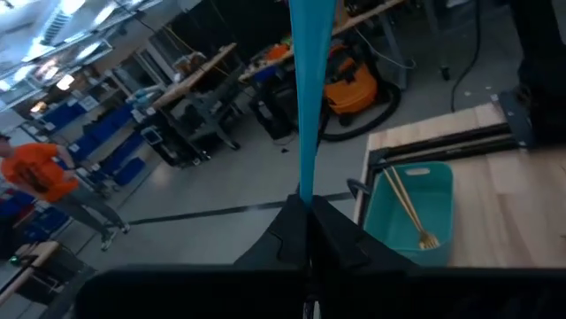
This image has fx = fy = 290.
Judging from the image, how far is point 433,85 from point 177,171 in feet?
Roughly 11.6 ft in a straight line.
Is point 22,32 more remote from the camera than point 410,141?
Yep
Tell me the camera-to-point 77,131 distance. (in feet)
About 16.1 ft.
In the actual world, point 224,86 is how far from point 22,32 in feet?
It's about 12.3 ft.
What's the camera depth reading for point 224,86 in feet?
That's 12.3 ft.
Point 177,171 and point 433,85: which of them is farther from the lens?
Point 177,171, it's more distant.
